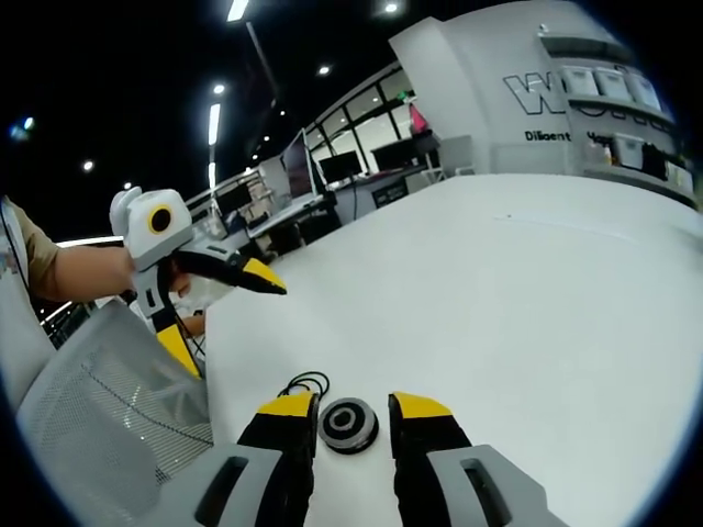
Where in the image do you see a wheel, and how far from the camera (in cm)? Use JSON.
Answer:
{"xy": [348, 424], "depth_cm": 13.7}

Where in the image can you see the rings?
(305, 384)

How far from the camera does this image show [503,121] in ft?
4.450

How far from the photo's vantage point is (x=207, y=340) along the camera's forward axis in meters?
0.356

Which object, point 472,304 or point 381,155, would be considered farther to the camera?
point 381,155

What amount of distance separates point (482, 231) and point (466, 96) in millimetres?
2053

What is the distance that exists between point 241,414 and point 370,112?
3.897 metres

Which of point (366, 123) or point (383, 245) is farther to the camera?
point (366, 123)

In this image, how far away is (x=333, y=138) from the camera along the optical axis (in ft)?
12.251

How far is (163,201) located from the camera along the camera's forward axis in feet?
0.510

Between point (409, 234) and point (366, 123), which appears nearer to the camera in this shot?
point (409, 234)

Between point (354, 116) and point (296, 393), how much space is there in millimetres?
4100

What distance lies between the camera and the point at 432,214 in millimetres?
543

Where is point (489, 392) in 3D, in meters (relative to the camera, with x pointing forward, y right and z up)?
(0.136, 0.100, -0.085)

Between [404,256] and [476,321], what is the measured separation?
0.202 metres

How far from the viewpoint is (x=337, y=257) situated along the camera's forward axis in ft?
1.603

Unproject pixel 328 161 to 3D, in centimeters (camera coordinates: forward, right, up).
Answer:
(231.4, -28.1, 127.5)

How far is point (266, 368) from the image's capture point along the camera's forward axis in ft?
0.805

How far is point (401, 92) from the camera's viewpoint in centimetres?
242.1
